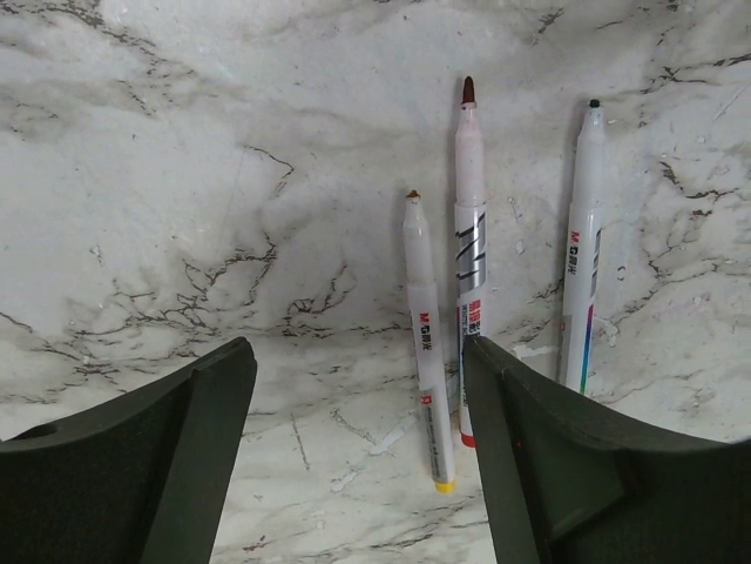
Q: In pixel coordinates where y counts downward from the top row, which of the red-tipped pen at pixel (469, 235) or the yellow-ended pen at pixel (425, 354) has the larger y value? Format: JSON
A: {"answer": "the yellow-ended pen"}
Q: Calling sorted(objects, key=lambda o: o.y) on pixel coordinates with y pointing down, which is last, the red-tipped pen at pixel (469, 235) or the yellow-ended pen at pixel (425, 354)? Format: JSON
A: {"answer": "the yellow-ended pen"}
